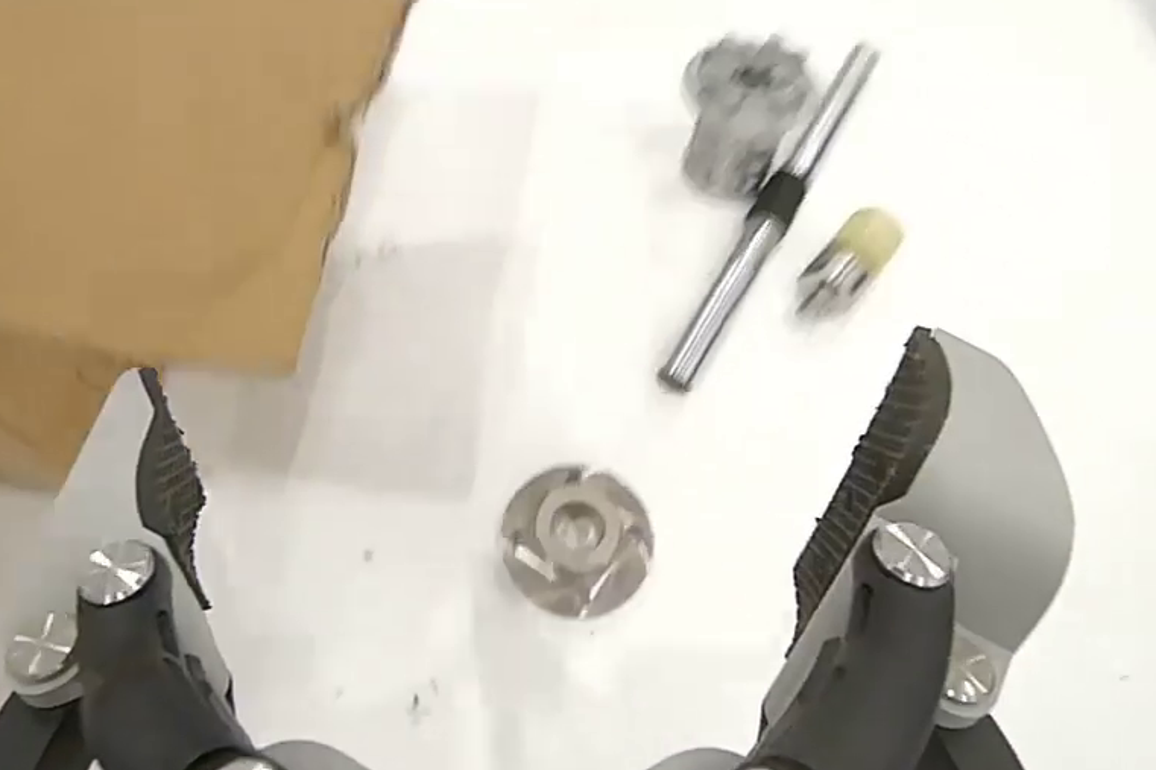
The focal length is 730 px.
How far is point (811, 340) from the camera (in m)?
0.305
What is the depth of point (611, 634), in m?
0.256
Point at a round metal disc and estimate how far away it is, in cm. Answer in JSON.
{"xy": [578, 541], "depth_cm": 27.1}
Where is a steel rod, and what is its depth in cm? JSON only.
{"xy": [766, 219], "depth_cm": 31.9}
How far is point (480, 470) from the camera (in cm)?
29.0
